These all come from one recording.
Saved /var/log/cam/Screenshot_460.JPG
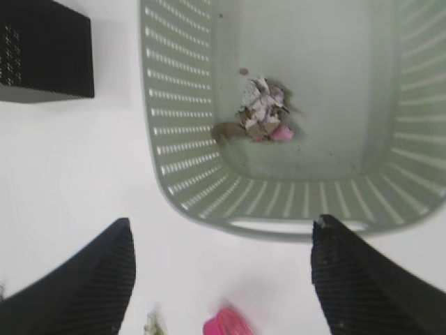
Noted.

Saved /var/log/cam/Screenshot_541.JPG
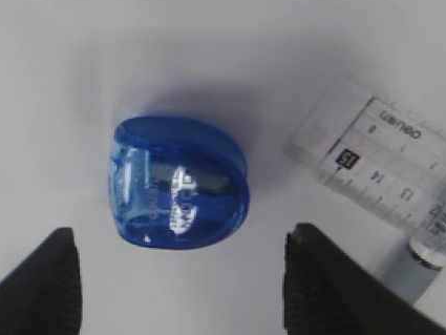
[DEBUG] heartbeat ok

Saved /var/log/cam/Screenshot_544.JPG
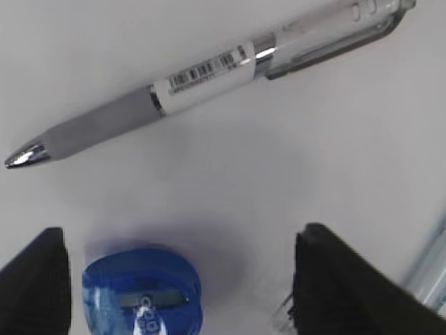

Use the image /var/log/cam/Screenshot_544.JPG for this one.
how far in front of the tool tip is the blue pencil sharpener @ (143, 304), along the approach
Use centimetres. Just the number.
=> 3.1
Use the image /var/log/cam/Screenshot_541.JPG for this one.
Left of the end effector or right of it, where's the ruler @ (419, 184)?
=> right
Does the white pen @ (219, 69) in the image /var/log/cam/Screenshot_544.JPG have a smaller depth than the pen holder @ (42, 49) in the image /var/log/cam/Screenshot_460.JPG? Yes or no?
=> yes
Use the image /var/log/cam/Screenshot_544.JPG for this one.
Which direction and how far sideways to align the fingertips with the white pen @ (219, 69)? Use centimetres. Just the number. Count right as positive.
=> +1.4
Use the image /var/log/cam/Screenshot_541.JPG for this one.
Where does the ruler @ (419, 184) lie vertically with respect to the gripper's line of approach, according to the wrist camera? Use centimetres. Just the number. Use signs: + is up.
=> +0.2
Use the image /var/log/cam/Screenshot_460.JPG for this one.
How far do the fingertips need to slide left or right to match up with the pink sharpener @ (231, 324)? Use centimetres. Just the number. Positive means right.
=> +0.8
